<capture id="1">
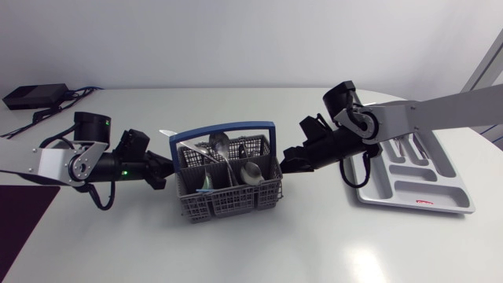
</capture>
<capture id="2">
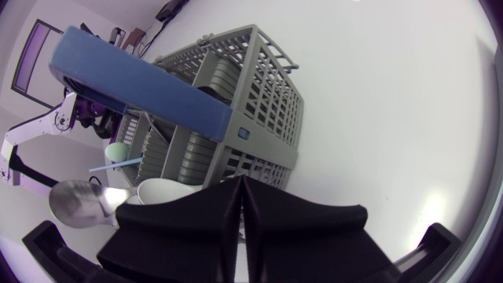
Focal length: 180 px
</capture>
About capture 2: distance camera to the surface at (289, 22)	254 millimetres.
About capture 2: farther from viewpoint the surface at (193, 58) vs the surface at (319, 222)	The surface at (193, 58).
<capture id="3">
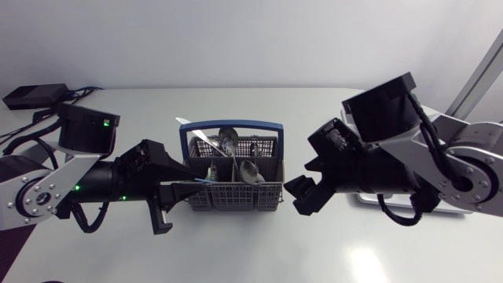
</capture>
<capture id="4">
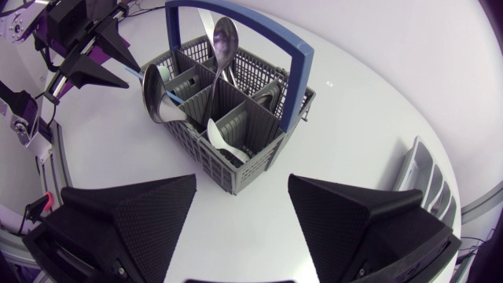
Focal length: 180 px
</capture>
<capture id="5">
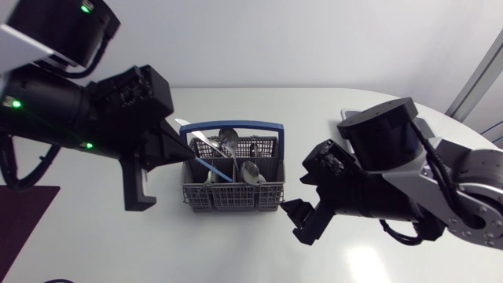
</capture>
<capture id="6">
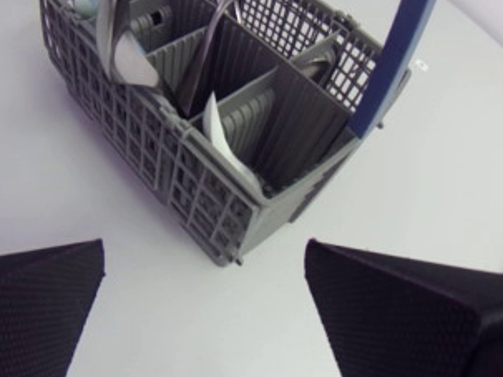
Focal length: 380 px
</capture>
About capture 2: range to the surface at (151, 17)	1208 millimetres.
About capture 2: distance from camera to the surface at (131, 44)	1646 millimetres.
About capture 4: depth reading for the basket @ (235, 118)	211 millimetres.
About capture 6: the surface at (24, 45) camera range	315 millimetres.
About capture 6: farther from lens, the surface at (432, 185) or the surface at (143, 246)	The surface at (432, 185).
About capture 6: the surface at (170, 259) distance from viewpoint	257 millimetres.
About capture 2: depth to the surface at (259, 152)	113 millimetres.
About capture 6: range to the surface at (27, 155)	265 millimetres.
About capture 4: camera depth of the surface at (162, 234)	63 millimetres.
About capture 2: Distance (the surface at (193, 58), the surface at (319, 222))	174 millimetres.
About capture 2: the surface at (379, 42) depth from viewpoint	156 millimetres.
